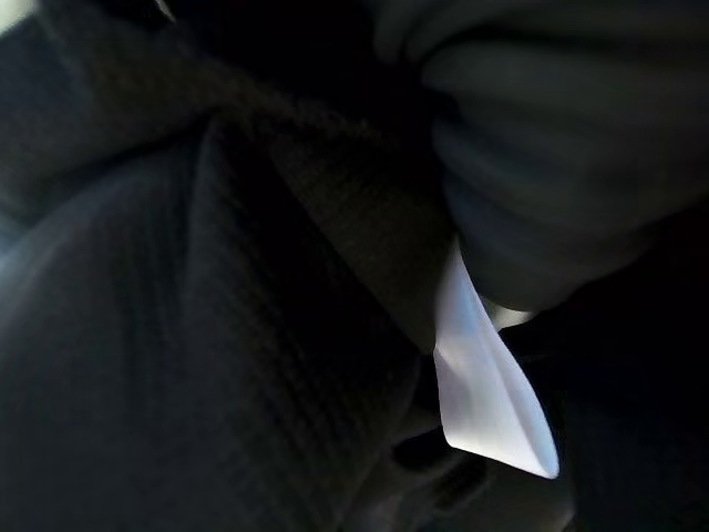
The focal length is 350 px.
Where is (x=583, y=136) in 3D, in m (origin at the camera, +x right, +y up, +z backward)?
(0.031, 0.021, -0.049)

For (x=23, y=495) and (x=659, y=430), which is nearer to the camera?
(x=23, y=495)

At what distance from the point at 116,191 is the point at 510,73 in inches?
2.57

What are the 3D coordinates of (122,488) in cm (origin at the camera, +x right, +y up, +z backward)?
(-3.3, -2.7, -4.6)

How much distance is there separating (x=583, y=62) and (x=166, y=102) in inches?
2.39

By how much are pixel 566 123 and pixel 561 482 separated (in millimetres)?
88

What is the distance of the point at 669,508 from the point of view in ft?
0.207

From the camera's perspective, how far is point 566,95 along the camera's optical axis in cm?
7.5

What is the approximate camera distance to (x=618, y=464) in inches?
2.75

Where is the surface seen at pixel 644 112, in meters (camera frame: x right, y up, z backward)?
(0.035, 0.022, -0.043)

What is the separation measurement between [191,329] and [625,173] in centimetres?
6.9

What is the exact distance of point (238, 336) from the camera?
0.053 meters

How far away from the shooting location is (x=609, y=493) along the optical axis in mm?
68

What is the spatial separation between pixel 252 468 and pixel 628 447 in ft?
0.241

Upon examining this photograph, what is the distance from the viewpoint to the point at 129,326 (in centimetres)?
5.5

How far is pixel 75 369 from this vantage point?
0.053 metres

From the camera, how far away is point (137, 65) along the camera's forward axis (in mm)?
52

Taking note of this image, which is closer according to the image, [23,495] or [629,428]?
[23,495]

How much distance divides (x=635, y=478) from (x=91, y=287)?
105mm

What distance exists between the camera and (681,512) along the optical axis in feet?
0.233
